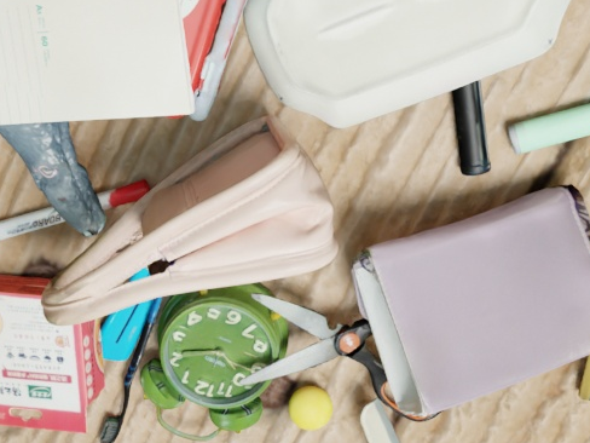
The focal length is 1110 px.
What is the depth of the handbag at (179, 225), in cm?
85.1
